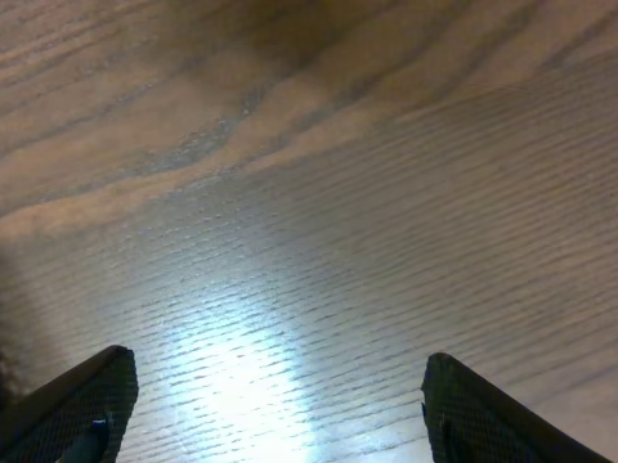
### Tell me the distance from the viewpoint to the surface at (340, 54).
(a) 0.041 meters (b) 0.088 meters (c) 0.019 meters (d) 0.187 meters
(d)

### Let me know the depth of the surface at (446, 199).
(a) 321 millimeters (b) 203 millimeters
(b)

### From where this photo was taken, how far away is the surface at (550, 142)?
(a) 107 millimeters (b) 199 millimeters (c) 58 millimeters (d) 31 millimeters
(b)

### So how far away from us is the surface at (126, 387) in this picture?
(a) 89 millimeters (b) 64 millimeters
(a)

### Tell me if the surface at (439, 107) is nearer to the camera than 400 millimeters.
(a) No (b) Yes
(b)

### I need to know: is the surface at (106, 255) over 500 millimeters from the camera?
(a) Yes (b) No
(b)

